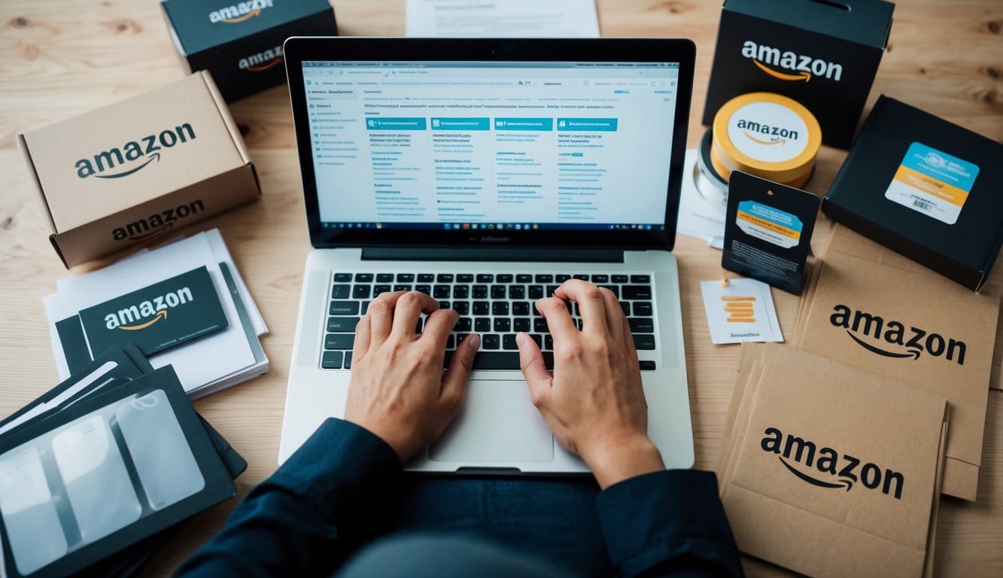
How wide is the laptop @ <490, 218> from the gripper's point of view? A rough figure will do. 32 cm
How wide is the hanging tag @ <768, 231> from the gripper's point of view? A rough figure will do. 8 cm
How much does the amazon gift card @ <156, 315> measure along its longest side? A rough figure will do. 12 cm
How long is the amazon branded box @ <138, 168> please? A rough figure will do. 18 cm
